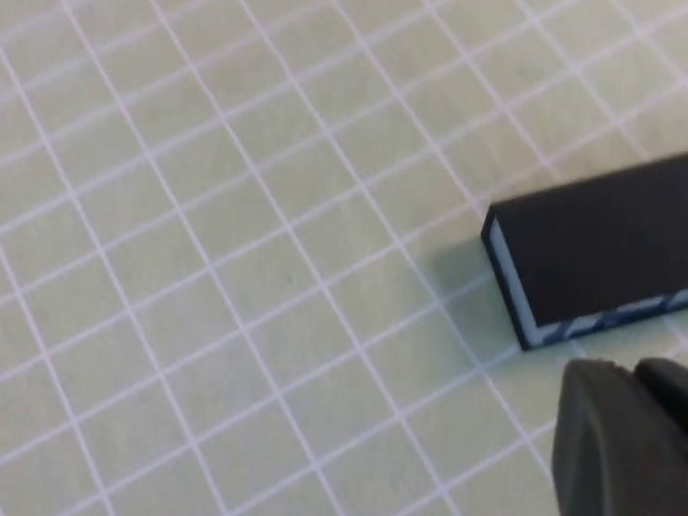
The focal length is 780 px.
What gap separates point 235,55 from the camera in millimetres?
471

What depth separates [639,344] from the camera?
402 mm

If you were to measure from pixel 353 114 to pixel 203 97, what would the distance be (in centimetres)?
8.9

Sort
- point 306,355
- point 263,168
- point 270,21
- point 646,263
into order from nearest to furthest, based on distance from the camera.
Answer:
point 646,263, point 306,355, point 263,168, point 270,21

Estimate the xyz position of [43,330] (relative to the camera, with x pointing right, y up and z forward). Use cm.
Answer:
(-15.9, -3.8, 41.4)

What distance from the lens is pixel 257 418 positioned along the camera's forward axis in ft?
1.292

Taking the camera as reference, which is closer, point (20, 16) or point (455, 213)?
point (455, 213)

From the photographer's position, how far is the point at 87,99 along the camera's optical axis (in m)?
0.464

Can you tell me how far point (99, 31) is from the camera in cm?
48.1

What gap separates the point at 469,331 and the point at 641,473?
12.85 inches

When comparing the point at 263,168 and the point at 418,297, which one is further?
the point at 263,168

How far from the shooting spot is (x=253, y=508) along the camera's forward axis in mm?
378

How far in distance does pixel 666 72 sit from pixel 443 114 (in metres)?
0.129

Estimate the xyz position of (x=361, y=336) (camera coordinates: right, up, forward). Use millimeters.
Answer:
(9, -41, 407)

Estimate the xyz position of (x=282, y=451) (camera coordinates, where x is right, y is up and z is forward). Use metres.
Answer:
(-0.031, -0.095, 0.388)

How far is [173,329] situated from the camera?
16.24 inches

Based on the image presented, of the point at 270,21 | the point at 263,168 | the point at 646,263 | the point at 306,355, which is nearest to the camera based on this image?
the point at 646,263

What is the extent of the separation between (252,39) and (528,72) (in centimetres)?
16.4

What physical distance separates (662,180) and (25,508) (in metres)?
0.348

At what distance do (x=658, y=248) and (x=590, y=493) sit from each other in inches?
12.21

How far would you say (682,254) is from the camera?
14.88 inches

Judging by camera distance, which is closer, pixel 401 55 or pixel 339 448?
pixel 339 448

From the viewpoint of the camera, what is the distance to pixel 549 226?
384 mm
